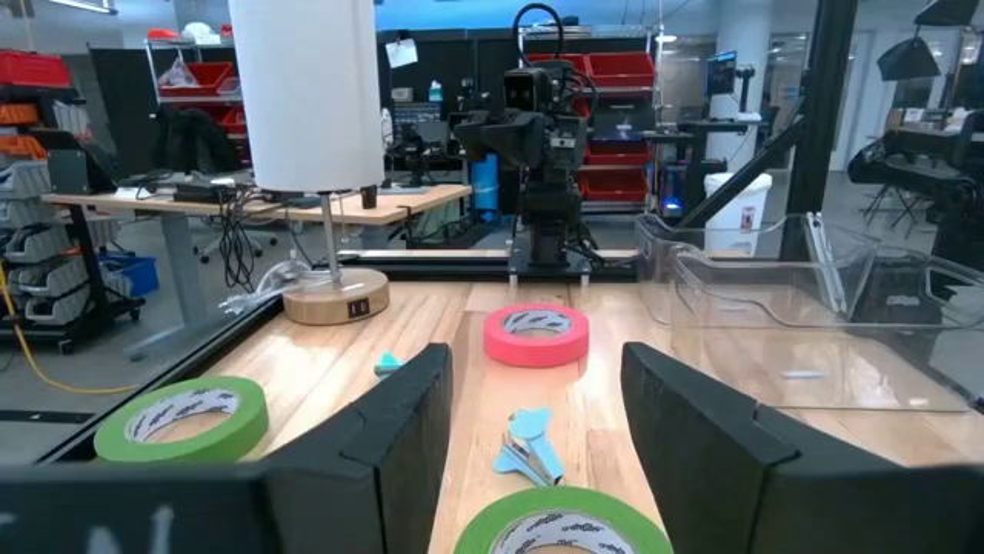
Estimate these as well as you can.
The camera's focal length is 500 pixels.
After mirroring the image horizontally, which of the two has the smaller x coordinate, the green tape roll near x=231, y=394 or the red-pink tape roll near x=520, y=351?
The red-pink tape roll
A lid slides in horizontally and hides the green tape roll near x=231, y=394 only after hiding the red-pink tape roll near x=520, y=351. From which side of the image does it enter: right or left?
Right
